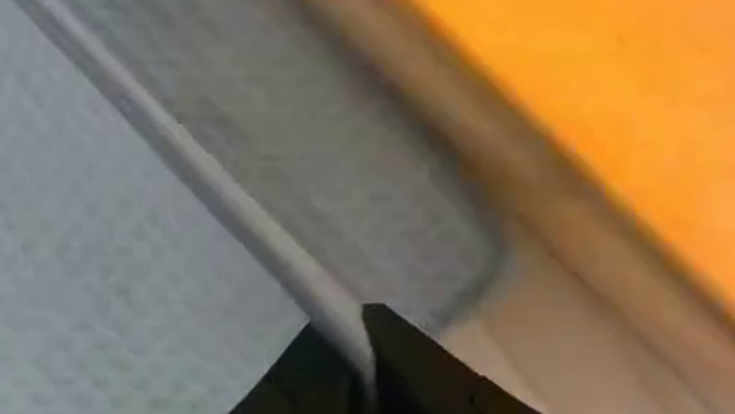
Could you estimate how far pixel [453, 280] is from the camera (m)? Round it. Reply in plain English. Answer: About 0.15 m.
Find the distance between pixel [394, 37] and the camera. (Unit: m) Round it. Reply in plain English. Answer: Close to 0.15 m.
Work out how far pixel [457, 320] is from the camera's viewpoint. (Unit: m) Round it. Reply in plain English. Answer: About 0.15 m.
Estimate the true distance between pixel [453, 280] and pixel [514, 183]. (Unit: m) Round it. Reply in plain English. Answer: Straight line: 0.03 m.
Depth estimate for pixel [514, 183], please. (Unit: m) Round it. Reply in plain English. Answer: 0.15 m, roughly.
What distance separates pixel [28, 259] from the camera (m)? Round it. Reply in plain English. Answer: 0.15 m or so.
